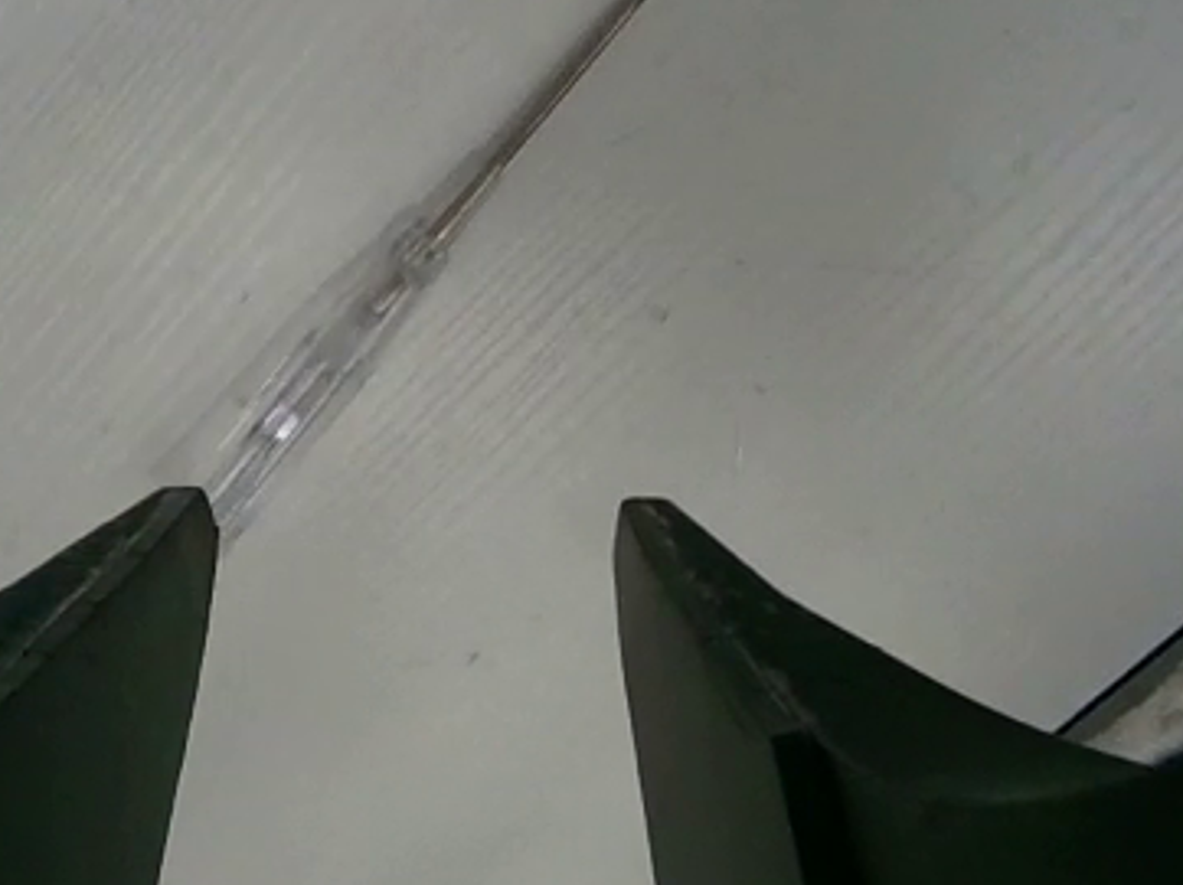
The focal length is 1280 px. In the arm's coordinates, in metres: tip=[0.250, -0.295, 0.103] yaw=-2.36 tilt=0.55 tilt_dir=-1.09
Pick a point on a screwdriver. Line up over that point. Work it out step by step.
Screwdriver: pixel (318, 364)
Where the gripper would land: (348, 308)
Offset right in the picture ~ -0.006 m
Offset up in the picture ~ -0.010 m
Picture right, in the arm's axes = (cos(yaw), sin(yaw)) = (cos(-2.36), sin(-2.36)) = (-0.710, -0.704)
Picture up, in the arm's axes = (-sin(yaw), cos(yaw)) = (0.704, -0.710)
Move = offset right * picture right + offset up * picture up = -0.006 * (-0.710, -0.704) + (-0.010) * (0.704, -0.710) = (-0.003, 0.011) m
Target = tip + move = (0.250, -0.295) + (-0.003, 0.011) = (0.247, -0.284) m
Distance to move = sqrt((-0.003)**2 + 0.011**2) = 0.011 m
Lined up before moving (within 0.02 m)? 0.011 < 0.02, so yes
